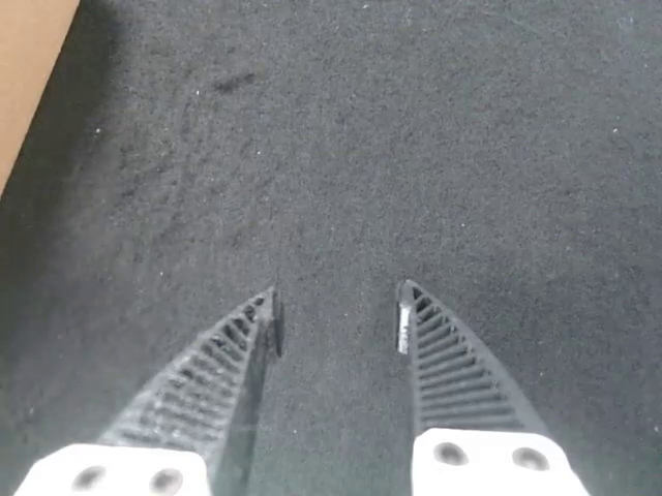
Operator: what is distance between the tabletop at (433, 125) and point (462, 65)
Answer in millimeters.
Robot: Around 33 mm.
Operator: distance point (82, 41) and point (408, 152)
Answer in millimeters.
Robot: Around 167 mm.
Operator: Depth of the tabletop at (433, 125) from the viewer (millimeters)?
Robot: Around 205 mm.
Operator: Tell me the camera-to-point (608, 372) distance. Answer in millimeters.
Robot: Around 174 mm.
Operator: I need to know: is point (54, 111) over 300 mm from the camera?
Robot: No.
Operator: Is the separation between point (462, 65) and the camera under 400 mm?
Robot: Yes.
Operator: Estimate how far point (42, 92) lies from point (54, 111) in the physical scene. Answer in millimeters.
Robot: Around 13 mm.
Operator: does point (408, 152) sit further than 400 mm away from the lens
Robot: No.
